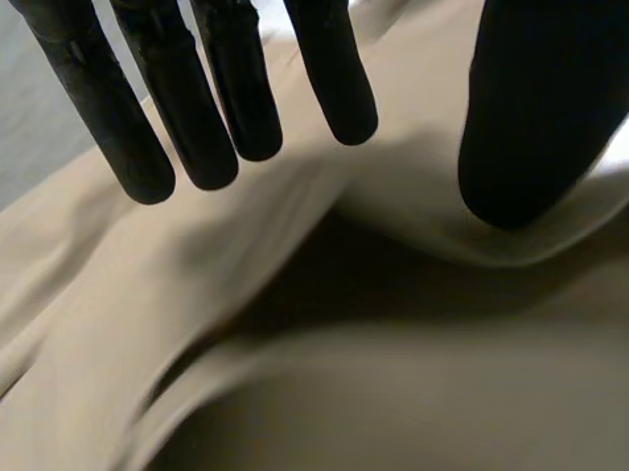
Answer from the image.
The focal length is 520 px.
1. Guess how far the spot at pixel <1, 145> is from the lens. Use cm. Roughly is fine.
64 cm
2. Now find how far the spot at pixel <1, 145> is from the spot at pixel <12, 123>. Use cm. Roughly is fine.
3 cm
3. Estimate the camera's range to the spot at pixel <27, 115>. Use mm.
657 mm
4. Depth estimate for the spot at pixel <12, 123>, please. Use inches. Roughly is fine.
25 in
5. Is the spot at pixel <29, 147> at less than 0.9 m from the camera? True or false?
true
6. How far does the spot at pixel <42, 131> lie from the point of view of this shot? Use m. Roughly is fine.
0.67 m
